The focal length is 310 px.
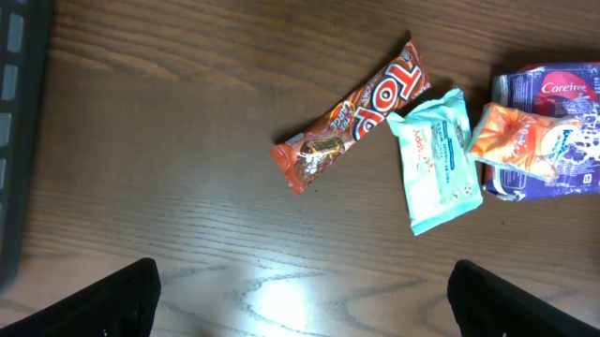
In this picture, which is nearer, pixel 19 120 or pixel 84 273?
pixel 19 120

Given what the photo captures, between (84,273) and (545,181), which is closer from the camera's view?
(545,181)

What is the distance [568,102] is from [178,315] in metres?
0.422

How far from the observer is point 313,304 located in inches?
13.02

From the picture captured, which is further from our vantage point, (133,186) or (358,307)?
(358,307)

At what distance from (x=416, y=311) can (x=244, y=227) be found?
0.717ft

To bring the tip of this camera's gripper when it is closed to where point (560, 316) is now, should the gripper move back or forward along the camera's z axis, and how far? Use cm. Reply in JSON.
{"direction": "back", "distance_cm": 3.5}

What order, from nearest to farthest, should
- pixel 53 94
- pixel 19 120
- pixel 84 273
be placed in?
pixel 19 120, pixel 53 94, pixel 84 273

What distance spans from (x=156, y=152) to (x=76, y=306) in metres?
0.250

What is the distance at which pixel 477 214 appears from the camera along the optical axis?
33.6cm

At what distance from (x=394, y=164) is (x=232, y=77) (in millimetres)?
185

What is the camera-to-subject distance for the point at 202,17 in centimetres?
28.0

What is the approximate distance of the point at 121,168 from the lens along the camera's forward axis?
291 mm

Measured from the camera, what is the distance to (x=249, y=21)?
0.934 ft

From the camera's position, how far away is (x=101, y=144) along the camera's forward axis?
0.938 feet

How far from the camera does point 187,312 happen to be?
12.49 inches

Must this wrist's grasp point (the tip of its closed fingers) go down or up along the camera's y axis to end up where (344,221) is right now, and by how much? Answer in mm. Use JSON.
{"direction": "down", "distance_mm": 21}

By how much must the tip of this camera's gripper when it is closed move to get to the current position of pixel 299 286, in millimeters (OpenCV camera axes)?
(-2, 93, 231)

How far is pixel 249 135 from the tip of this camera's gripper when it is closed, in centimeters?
22.0

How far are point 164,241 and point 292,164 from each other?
15.2 cm

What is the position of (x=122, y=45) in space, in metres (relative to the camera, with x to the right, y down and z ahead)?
(-0.165, -0.113, 0.276)

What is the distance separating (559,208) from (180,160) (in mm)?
420

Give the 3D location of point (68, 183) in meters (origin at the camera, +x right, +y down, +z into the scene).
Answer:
(-0.223, 0.013, 0.288)

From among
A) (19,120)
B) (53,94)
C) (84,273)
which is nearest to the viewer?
(19,120)

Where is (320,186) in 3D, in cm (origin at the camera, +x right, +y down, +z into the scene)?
(1.8, 1.8, 31.3)

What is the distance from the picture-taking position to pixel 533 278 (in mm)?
355

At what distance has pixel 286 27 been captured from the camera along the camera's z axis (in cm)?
28.9
